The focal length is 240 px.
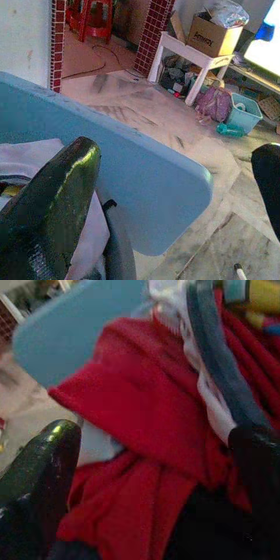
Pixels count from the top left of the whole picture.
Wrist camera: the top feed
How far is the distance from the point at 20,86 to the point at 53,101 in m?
0.06

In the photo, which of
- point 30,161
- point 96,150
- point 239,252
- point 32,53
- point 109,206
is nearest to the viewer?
point 96,150

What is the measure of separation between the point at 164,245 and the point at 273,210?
0.966ft

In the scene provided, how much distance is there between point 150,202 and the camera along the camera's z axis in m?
0.33

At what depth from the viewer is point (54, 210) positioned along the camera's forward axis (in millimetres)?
65

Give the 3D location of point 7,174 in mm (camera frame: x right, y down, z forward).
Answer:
(-112, 29, 207)

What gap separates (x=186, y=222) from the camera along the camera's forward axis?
1.043 feet

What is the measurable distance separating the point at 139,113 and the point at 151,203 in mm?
1230

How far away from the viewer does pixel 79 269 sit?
21.5 cm

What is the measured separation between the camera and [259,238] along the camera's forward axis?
100.9 centimetres

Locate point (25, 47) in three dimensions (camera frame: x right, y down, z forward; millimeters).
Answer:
(-516, -418, 1093)

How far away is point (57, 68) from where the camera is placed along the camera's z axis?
1.26m

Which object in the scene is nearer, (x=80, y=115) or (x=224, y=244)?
(x=80, y=115)

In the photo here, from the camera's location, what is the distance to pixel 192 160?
1.009 ft

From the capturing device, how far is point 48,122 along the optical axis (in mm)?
339

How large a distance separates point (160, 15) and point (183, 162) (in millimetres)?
1689

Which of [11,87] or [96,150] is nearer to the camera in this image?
[96,150]
